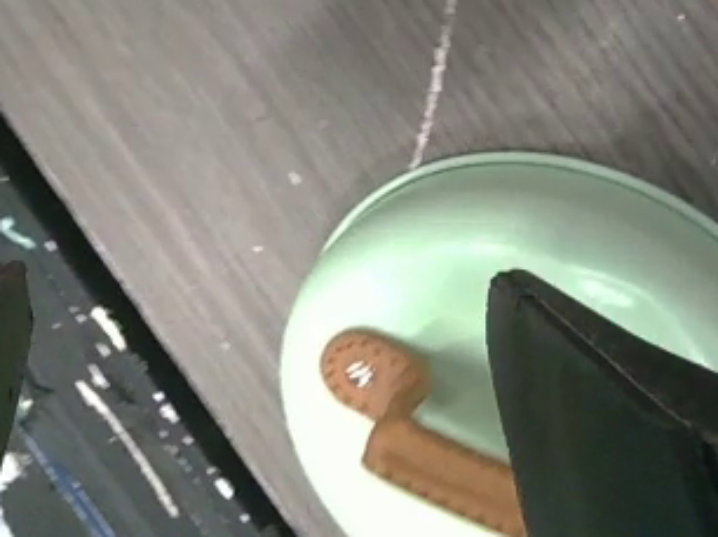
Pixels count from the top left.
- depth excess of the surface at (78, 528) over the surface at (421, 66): 0.12 m
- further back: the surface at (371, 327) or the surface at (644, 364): the surface at (371, 327)
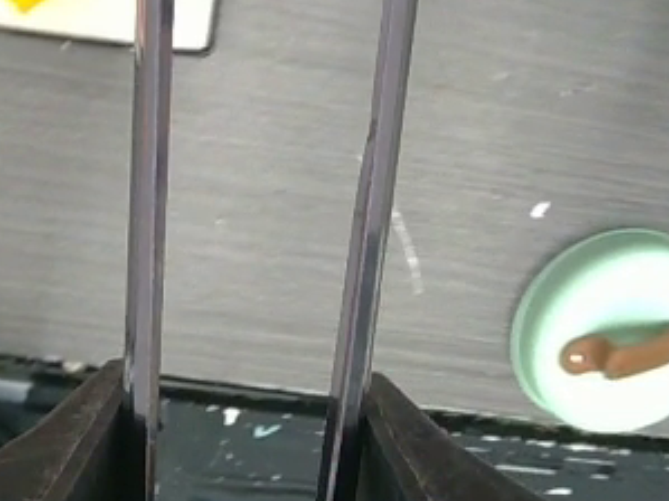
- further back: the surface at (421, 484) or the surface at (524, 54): the surface at (524, 54)
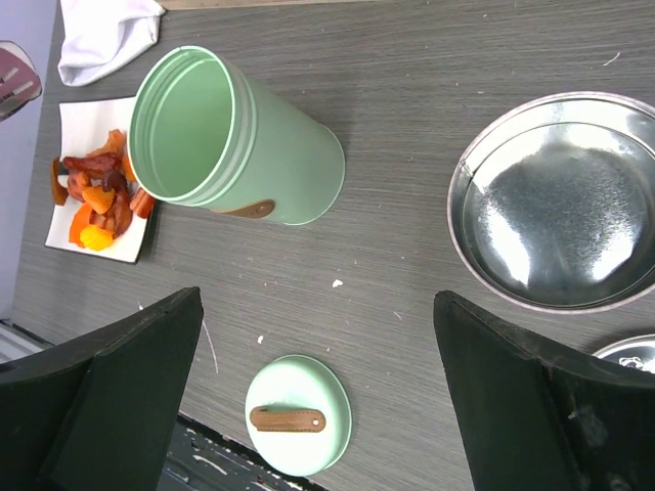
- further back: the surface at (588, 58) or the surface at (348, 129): the surface at (348, 129)
